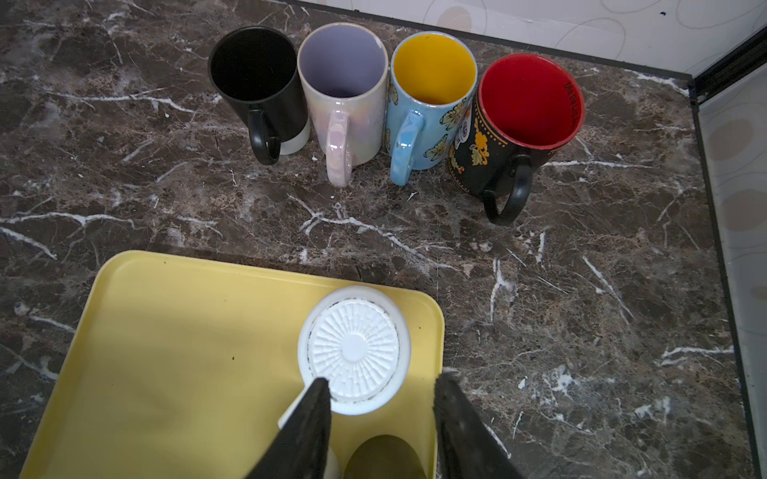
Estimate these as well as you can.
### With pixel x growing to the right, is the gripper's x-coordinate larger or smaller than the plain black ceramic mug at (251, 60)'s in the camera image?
Larger

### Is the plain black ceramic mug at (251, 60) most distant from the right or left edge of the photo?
Right

